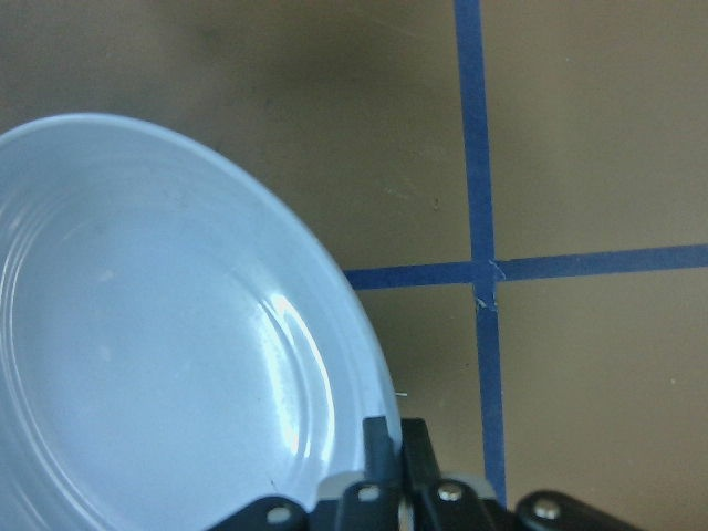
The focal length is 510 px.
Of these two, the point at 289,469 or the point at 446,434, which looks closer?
the point at 289,469

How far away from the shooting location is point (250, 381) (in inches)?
6.94

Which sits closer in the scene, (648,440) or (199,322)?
(199,322)

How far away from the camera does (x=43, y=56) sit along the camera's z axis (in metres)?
0.233

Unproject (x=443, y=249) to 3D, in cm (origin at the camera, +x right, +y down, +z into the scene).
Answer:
(3.7, -0.6, 23.0)

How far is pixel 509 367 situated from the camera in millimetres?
240

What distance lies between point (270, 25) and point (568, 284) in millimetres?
170

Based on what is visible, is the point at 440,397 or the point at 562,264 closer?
the point at 562,264

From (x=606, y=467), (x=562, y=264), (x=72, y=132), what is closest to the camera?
(x=72, y=132)

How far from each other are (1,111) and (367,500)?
251 millimetres

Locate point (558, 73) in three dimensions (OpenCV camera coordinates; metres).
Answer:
(0.079, -0.076, 0.205)

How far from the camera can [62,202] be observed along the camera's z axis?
0.189 metres

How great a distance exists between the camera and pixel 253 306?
17.6 centimetres

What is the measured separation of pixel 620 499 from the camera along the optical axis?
0.816 feet

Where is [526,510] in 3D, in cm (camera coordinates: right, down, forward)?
(3.5, 5.2, 10.6)

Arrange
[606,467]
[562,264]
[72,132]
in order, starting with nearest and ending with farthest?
[72,132] < [562,264] < [606,467]

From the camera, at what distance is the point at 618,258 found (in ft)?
0.722

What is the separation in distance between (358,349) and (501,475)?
0.141 m

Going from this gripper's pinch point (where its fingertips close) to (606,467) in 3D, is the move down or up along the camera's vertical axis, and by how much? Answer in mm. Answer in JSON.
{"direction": "down", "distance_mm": 39}

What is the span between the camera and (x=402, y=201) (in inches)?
8.94

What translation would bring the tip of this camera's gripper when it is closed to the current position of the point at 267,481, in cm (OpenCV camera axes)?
(-4.4, 1.7, 2.0)

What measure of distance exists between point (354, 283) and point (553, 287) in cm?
9.0

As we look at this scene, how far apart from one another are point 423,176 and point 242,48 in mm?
95

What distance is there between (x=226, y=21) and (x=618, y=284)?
0.204 m

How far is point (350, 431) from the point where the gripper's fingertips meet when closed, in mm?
16

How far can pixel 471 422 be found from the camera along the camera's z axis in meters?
0.250

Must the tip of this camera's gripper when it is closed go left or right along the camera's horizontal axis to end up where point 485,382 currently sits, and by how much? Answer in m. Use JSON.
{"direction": "right", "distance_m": 0.048}
